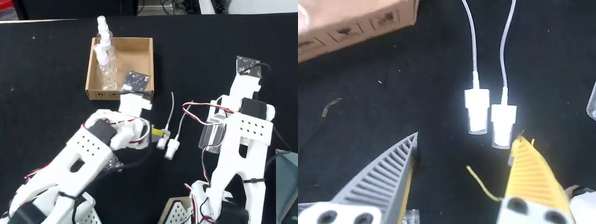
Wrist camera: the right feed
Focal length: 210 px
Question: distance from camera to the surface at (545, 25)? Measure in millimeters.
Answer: Roughly 238 mm.

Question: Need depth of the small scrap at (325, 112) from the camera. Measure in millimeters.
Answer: Roughly 199 mm.

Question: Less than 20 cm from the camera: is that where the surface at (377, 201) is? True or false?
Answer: True.

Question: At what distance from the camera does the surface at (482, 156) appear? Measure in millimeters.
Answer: Roughly 218 mm.

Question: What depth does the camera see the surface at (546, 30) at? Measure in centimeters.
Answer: Roughly 24 cm.

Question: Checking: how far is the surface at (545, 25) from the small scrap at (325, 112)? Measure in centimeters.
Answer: Roughly 25 cm.

